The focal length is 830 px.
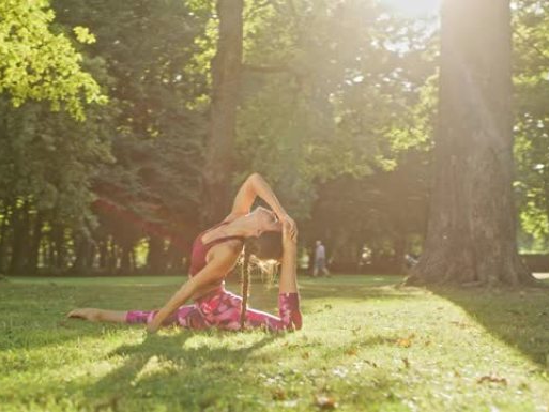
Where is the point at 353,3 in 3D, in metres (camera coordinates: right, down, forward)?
(3.31, -8.46, 34.65)

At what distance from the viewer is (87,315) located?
33.6 ft

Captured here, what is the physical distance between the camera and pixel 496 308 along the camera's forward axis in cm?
1366

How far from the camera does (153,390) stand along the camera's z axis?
5.42 m

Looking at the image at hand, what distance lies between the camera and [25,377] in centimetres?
571

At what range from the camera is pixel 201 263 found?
898cm

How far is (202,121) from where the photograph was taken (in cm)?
4735

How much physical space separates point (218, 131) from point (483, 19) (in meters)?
8.45

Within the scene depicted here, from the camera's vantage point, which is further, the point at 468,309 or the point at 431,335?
the point at 468,309

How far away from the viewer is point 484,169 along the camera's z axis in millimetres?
19562

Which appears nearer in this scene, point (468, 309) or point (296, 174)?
point (468, 309)

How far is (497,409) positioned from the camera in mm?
5166

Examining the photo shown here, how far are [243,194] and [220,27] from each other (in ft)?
56.7

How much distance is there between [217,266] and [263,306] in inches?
219

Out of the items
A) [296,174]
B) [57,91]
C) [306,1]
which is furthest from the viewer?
[296,174]

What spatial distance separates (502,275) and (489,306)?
5287 mm

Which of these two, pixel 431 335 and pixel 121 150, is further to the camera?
pixel 121 150

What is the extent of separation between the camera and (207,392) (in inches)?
210

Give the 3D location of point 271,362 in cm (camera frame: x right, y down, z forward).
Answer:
(-3, 128, 678)

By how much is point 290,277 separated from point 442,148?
42.8 ft

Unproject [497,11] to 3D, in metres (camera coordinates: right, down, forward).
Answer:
(5.40, -4.73, 20.27)

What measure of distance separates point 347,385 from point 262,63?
85.9 feet

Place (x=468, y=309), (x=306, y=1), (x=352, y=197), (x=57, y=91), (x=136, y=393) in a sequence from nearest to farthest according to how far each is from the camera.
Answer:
(x=136, y=393)
(x=468, y=309)
(x=57, y=91)
(x=306, y=1)
(x=352, y=197)
